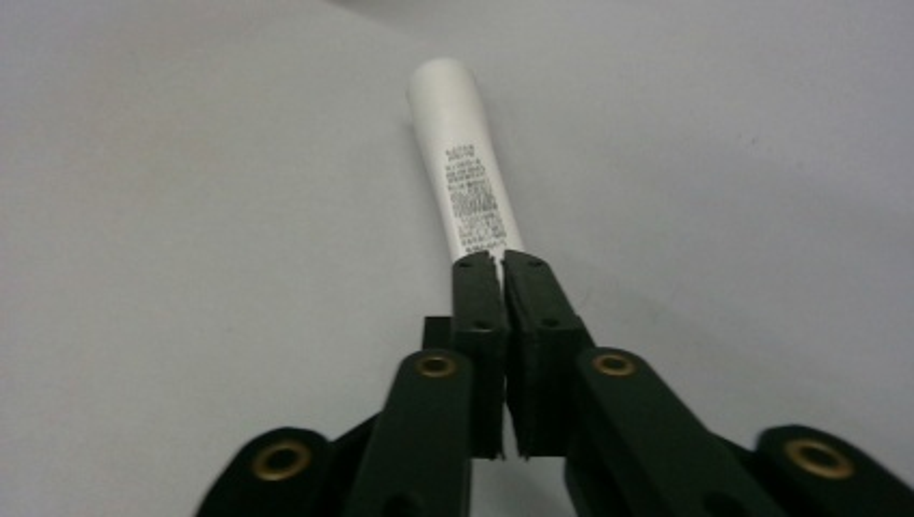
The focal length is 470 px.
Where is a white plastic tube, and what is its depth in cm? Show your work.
Location: (445, 102)
Edge pixels: (428, 170), (492, 152)
Apparent span = sqrt((492 - 428)^2 + (170 - 152)^2) = 66 px
Actual span: about 2.0 cm
Depth = focal length * actual span / apparent span = 470 * 2.0 / 66 = 14.2 cm
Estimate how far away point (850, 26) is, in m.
0.176
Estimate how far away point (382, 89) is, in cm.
18.6
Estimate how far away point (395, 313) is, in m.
0.138
